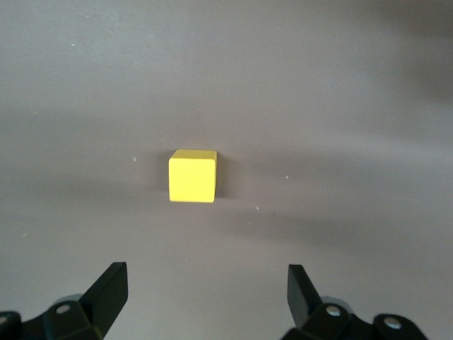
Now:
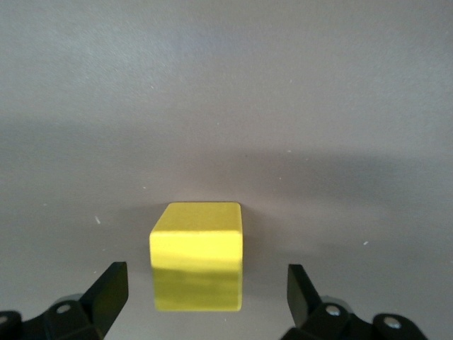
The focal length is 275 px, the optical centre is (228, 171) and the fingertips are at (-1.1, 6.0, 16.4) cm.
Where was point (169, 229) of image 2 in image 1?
[178, 157]
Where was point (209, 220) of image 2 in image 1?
[199, 156]
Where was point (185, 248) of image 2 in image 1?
[186, 167]
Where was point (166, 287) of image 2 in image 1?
[176, 188]
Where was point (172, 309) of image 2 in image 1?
[178, 199]
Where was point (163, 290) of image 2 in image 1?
[174, 189]
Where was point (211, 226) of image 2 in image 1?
[200, 157]
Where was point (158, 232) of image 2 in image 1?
[173, 158]
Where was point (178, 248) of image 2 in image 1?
[183, 167]
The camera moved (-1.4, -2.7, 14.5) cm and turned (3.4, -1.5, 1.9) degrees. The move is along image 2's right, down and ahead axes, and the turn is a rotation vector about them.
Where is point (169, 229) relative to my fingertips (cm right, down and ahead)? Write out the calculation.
In image 1: (178, 157)
Lens distortion: small
With the camera's turn undone = (178, 157) rotated by (-3.4, 1.5, -1.9) degrees = (185, 175)
Shift in y = 175 - 229 = -54 px
Pixels from centre = 175 - 171 = 4 px
Depth = (focal length * move down - pixels from centre * move ahead) / shift = (275 * (-2.7) - 4 * 14.5) / (-54) = (-742.5 - 58) / (-54) = -800.5 / (-54) = 14.8 cm
Right of the camera = (x - centre x) * depth / focal length = (169 - 228) * 14.8 / 275 = -3.2 cm
Down from the camera = (y - centre y) * depth / focal length = (229 - 171) * 14.8 / 275 = 3.1 cm
Offset = (right, down, depth) - fingertips = (-3.2, 3.1, 14.8) - (-1.1, 6.0, 16.4) = (-2.1, -2.9, -1.6) cm
Between the fingers? no
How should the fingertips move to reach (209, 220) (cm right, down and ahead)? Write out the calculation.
In image 1: (199, 156)
Lens distortion: small
With the camera's turn undone = (199, 156) rotated by (-3.4, 1.5, -1.9) degrees = (206, 173)
Shift in y = 173 - 220 = -47 px
Pixels from centre = 173 - 171 = 2 px
Depth = (focal length * move down - pixels from centre * move ahead) / shift = (275 * (-2.7) - 2 * 14.5) / (-47) = (-742.5 - 29) / (-47) = -771.5 / (-47) = 16.4 cm
Right of the camera = (x - centre x) * depth / focal length = (209 - 228) * 16.4 / 275 = -1.1 cm
Down from the camera = (y - centre y) * depth / focal length = (220 - 171) * 16.4 / 275 = 2.9 cm
Offset = (right, down, depth) - fingertips = (-1.1, 2.9, 16.4) - (-1.1, 6.0, 16.4) = (0.0, -3.1, 0.0) cm
Between the fingers? no
